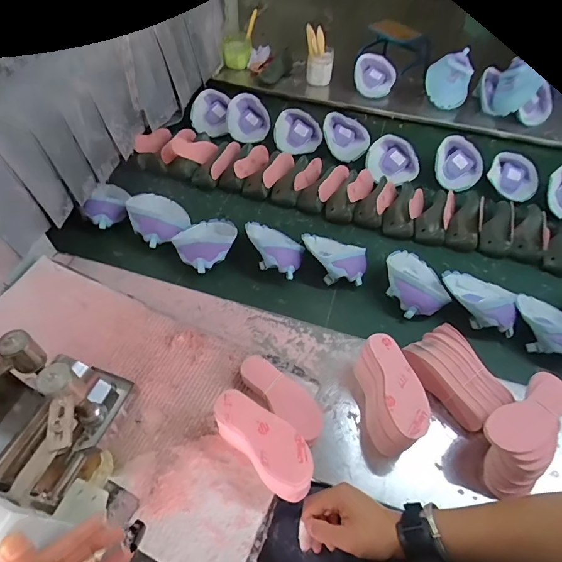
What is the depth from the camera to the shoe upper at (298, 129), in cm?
102.0
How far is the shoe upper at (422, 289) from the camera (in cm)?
73.9
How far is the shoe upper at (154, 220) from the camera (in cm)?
82.5
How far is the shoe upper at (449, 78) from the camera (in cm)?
105.5
